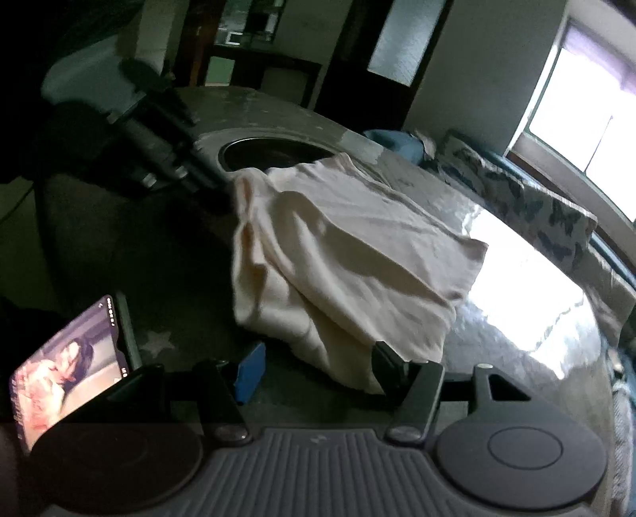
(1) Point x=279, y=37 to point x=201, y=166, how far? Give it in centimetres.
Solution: 316.1 centimetres
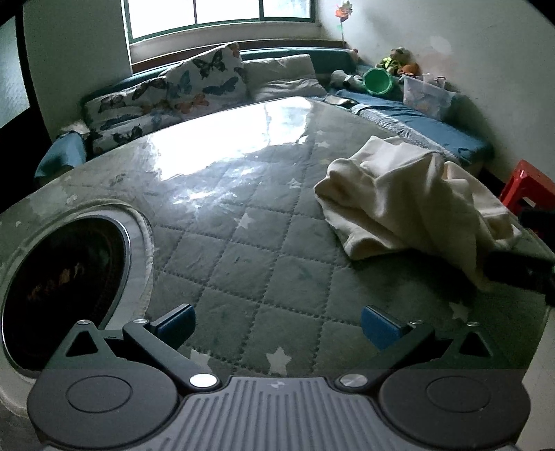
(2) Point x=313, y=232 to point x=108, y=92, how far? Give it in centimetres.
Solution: 191.7 centimetres
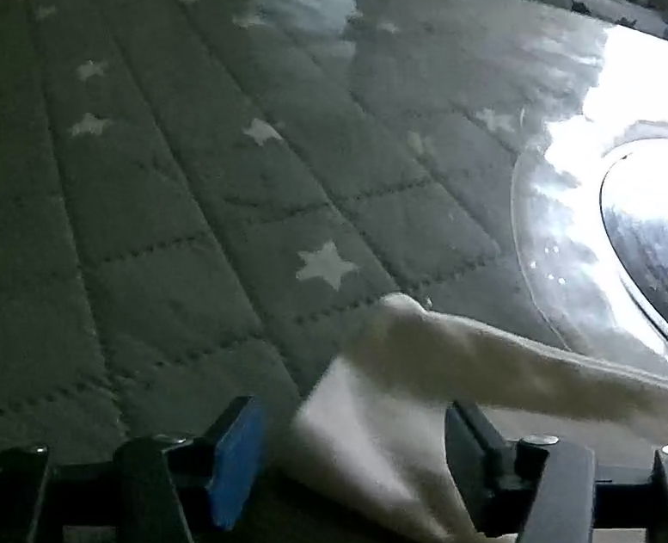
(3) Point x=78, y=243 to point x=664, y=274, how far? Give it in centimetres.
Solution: 25.8 centimetres
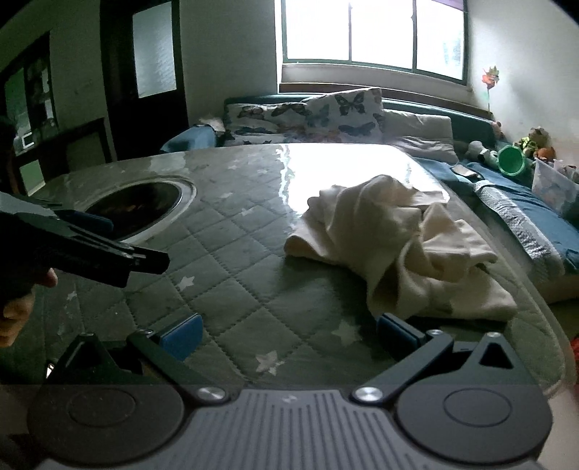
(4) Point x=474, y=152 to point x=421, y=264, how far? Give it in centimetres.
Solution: 216.2 centimetres
